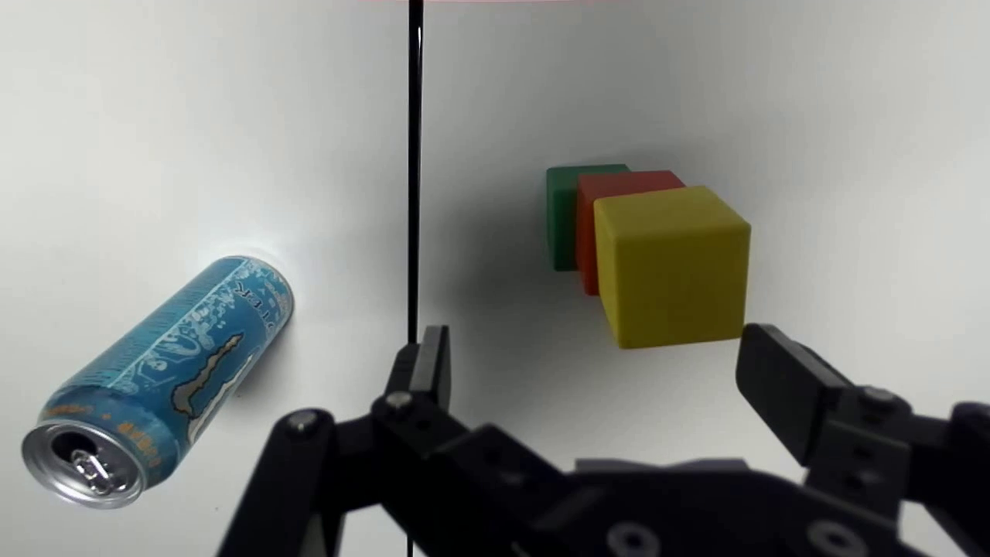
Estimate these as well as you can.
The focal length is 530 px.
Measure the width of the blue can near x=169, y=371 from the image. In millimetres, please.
63mm.
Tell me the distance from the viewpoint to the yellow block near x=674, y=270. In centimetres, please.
19.8cm.
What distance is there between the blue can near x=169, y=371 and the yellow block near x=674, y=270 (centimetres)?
24.2cm.
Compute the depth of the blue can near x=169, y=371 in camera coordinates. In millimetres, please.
264mm.
